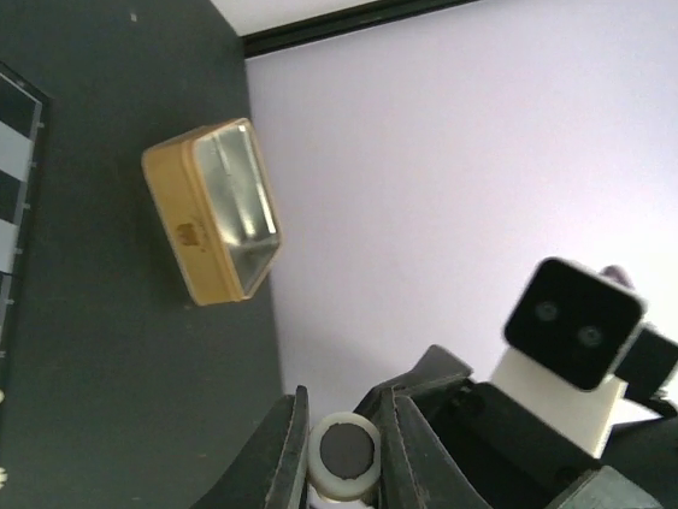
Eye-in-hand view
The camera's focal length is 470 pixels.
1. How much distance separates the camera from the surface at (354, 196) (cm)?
80.2
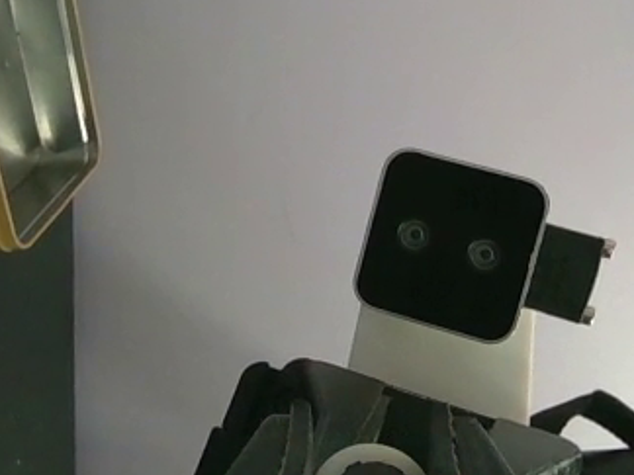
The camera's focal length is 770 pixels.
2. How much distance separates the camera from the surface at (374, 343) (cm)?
20.5
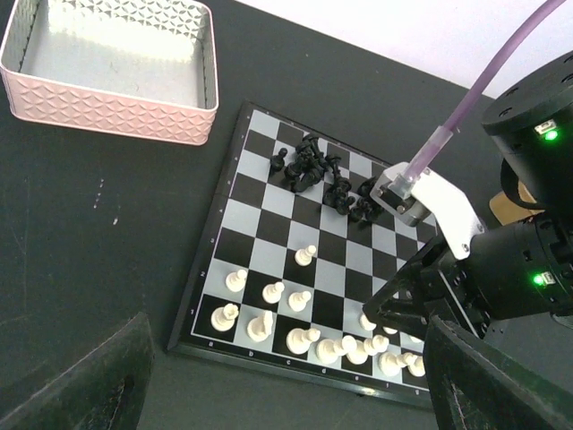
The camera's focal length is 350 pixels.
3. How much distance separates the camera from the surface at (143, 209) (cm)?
30.5
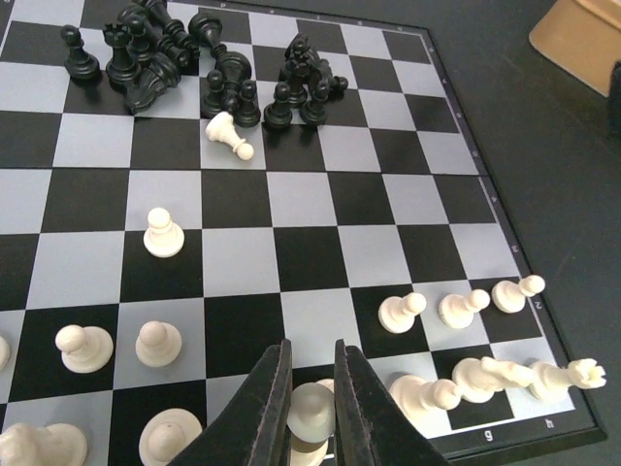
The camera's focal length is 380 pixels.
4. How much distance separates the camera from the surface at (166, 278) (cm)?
15.4
